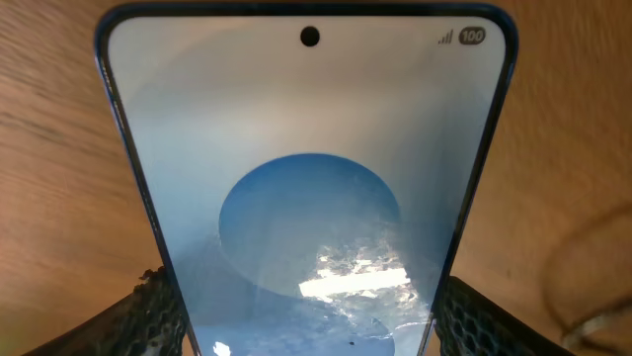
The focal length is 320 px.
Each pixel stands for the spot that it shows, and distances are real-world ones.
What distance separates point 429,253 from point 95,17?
0.404 feet

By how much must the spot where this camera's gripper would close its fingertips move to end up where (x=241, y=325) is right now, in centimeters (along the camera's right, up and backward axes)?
(-2.3, -1.2, -0.5)

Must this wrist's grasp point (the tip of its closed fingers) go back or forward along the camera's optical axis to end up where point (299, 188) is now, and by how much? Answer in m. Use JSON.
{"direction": "back", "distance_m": 0.017}

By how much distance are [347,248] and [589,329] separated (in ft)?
0.813

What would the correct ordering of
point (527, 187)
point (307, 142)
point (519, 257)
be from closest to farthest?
1. point (307, 142)
2. point (527, 187)
3. point (519, 257)

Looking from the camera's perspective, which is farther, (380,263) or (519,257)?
(519,257)

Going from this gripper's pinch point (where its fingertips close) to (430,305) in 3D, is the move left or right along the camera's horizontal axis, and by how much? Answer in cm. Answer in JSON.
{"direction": "right", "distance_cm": 3.5}

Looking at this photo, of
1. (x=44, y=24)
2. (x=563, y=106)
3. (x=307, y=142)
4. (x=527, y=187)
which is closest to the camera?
(x=307, y=142)

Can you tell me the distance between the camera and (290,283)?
9.2 cm

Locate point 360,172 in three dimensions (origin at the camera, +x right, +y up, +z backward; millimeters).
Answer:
(11, 1, -76)

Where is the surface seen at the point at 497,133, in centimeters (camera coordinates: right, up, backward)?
(7.5, 1.8, -13.2)

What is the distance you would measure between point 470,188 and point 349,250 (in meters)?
0.035

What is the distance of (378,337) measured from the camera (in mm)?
104

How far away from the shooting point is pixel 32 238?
149 millimetres

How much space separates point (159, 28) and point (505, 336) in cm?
9.4

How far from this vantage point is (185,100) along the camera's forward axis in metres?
0.067

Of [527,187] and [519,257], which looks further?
[519,257]

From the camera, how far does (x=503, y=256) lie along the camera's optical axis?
0.175 m

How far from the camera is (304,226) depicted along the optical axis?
8.4cm

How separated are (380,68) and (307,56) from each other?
15 mm

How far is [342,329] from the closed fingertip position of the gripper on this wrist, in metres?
0.018

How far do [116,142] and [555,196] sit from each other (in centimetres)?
19.6

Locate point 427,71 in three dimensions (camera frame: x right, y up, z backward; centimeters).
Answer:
(2.3, 2.2, -6.6)

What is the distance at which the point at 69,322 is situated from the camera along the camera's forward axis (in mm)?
186

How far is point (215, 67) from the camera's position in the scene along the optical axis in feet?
0.211

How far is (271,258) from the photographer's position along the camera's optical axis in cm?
8.8

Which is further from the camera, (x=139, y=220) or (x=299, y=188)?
(x=139, y=220)
